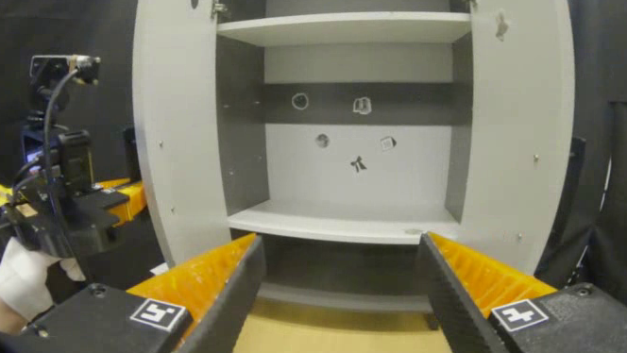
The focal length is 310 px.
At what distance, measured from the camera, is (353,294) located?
654 millimetres

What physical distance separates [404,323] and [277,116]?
2.345 feet

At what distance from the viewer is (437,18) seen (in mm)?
363

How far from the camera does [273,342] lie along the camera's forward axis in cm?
67.8

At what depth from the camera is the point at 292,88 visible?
29.21 inches

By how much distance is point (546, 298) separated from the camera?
0.235ft

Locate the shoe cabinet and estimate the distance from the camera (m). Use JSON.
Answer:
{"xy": [347, 60], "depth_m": 0.680}

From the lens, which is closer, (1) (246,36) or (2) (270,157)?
(1) (246,36)

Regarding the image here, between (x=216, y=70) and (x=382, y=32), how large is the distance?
0.321m

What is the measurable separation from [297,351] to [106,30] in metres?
1.254

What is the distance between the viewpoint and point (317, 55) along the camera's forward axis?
695mm

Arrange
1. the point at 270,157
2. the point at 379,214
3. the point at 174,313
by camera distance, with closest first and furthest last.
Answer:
the point at 174,313
the point at 379,214
the point at 270,157

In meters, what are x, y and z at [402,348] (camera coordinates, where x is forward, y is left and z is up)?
(0.617, -0.201, -0.499)

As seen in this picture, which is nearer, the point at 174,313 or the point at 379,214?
the point at 174,313

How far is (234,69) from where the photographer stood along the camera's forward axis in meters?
0.579

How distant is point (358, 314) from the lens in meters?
0.749

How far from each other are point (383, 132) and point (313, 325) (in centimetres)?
60.6

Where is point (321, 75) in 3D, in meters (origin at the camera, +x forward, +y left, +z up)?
(0.710, -0.018, 0.284)
